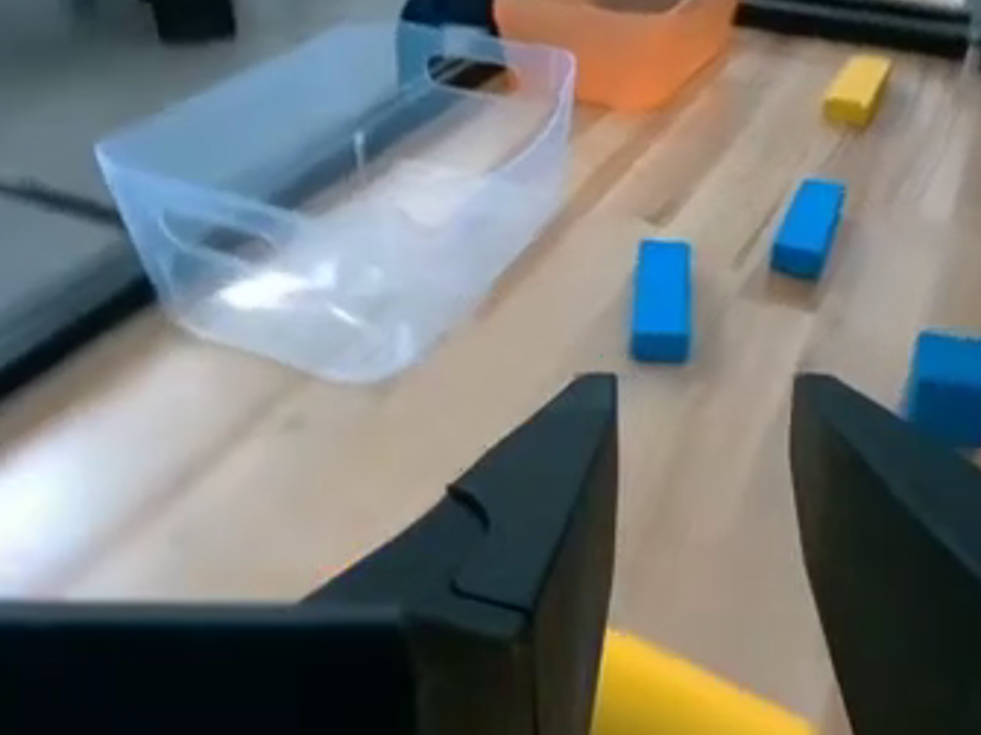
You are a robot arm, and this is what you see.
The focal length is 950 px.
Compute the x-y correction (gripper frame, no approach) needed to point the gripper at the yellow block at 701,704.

In the gripper's frame, pointing the fingers straight at the yellow block at 701,704 calls for a shift of 0.7 cm right and 13.2 cm down.

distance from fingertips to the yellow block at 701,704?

Distance from the claw tips to the yellow block at 701,704 is estimated at 16.0 cm.

